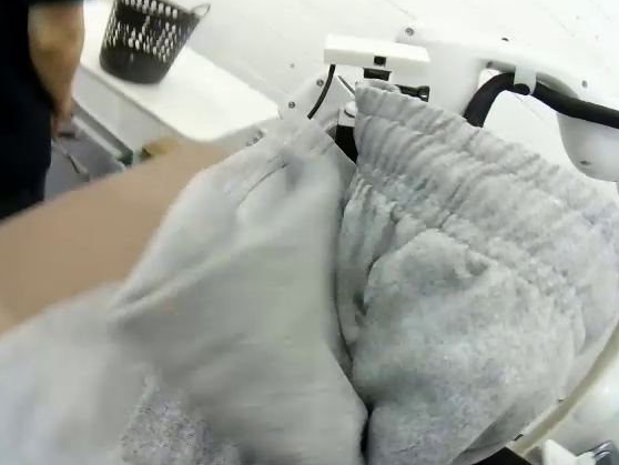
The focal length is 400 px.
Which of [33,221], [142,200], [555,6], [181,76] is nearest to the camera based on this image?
[33,221]

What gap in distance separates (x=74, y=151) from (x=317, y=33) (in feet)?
4.13

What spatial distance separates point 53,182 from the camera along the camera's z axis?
1.70m

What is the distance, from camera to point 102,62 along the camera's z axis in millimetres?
833

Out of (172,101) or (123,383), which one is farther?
(172,101)

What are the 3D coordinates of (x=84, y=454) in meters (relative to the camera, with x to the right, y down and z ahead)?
(-0.196, 0.192, 0.273)

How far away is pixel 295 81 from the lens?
1.67 m

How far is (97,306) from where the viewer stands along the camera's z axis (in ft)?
1.29

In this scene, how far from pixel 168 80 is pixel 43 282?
2.560 ft

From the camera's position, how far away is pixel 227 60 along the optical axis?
67.48 inches

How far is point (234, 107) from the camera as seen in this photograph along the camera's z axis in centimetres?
108.4

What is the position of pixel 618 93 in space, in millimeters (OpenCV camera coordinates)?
(1407, -649, 1365)

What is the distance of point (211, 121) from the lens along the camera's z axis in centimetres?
93.4

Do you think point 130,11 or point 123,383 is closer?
point 123,383

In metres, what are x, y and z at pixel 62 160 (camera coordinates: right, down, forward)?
(-1.297, -0.394, 1.820)

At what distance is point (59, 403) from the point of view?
293mm

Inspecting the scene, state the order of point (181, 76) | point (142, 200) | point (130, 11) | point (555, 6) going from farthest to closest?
1. point (555, 6)
2. point (181, 76)
3. point (130, 11)
4. point (142, 200)

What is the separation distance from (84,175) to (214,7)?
98.4 cm

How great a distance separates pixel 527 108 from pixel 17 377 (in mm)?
1856

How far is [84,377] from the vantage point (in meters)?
0.33

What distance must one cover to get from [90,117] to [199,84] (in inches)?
50.52

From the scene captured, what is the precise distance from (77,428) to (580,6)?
6.780 ft
